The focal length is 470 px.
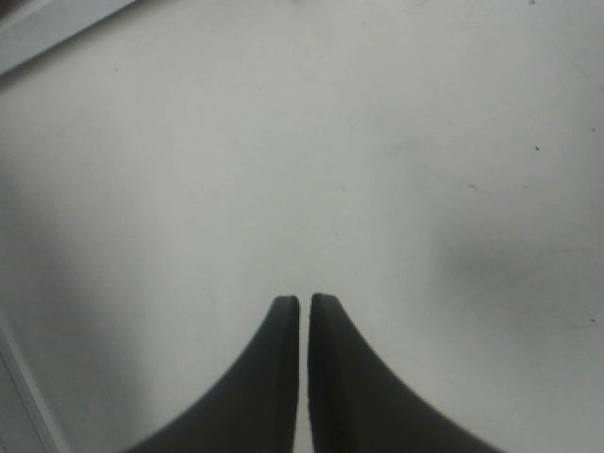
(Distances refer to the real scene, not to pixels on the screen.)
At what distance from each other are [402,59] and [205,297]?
0.153 m

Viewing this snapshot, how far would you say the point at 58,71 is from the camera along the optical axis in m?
0.309

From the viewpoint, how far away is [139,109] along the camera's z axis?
0.914 ft

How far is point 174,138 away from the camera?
26.6 centimetres

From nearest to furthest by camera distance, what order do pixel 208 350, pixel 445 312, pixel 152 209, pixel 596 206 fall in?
pixel 596 206 < pixel 445 312 < pixel 208 350 < pixel 152 209

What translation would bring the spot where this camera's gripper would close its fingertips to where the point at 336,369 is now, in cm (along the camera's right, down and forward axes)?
(0.6, -0.3, -3.8)

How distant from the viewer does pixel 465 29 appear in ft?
0.655

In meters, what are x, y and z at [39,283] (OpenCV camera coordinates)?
(-0.169, 0.048, 0.307)

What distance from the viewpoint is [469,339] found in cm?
19.2

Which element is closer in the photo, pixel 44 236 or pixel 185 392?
pixel 185 392

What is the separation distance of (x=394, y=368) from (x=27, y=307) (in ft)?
0.795

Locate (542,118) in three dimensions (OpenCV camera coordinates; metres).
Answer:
(0.094, -0.035, 0.185)

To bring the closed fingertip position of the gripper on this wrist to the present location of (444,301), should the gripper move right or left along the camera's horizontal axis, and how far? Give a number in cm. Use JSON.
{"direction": "right", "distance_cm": 5.9}

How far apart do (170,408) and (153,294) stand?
6.1cm

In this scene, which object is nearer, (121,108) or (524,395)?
(524,395)

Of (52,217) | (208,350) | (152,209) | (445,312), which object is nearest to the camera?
(445,312)

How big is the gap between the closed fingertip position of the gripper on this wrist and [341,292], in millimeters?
98

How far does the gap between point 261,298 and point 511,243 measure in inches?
4.62

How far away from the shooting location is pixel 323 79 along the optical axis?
22.8 centimetres

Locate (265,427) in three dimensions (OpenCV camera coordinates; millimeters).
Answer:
(-5, 30, 65)

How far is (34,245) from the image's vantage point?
1.020ft

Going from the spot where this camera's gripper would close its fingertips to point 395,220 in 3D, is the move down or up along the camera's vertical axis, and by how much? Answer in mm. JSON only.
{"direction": "up", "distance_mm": 26}

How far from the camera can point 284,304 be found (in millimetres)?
110

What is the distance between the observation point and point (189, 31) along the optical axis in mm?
265

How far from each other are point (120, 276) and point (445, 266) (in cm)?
18.5

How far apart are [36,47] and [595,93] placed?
1.034 ft

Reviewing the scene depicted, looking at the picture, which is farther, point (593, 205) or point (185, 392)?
point (185, 392)
